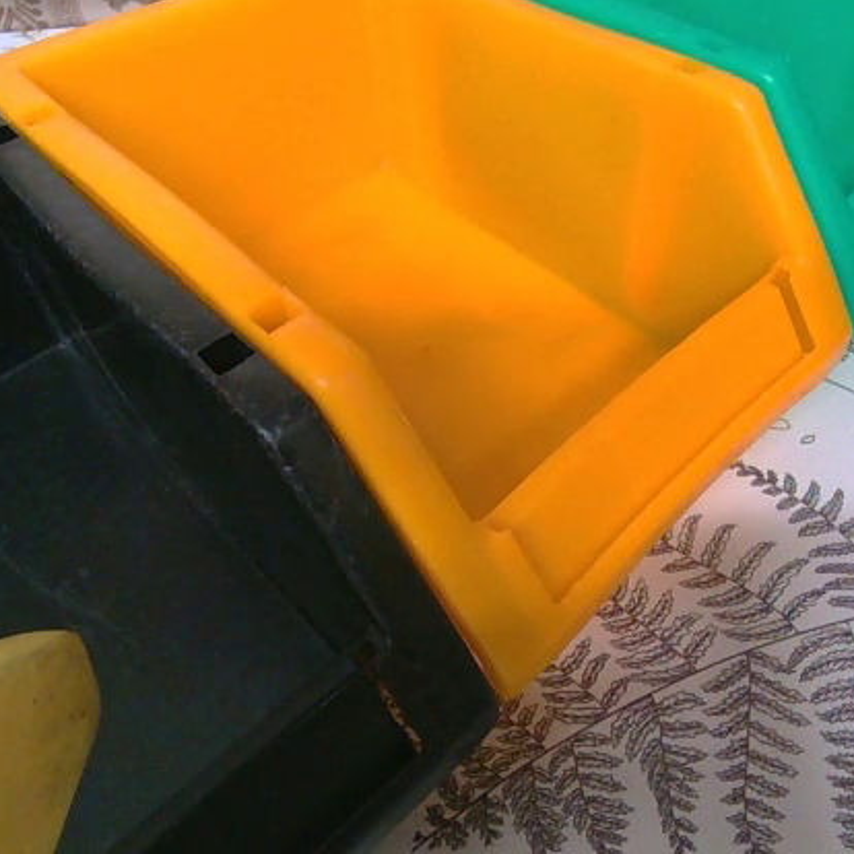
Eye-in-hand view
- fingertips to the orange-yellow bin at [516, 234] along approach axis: 0.18 m.
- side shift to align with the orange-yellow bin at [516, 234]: Right by 0.01 m.
